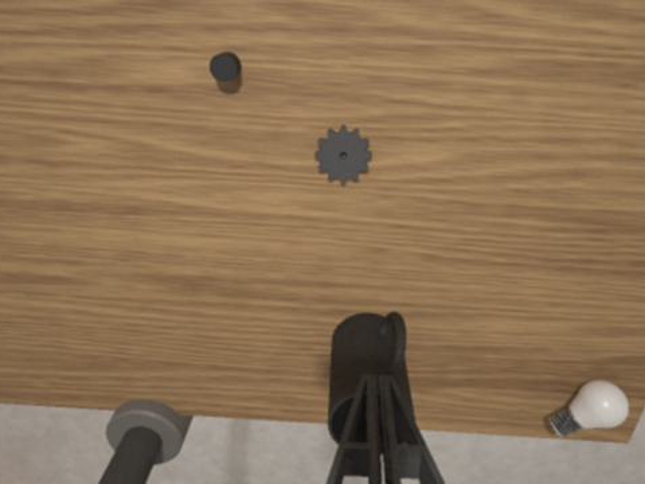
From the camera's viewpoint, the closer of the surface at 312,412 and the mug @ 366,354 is the mug @ 366,354.
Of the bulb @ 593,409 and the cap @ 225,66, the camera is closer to the cap.
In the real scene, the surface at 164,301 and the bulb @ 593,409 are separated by 0.462 m, point to point.
